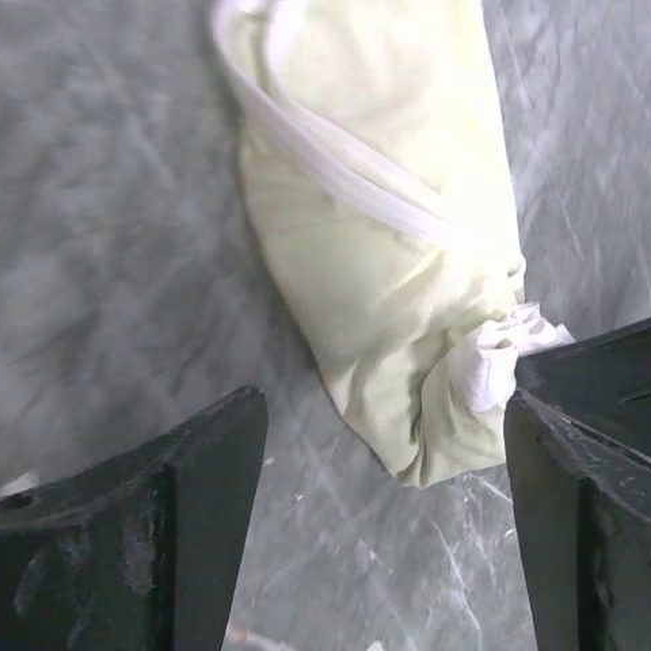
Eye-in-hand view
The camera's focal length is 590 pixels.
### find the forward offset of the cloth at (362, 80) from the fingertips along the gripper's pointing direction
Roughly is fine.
8 centimeters

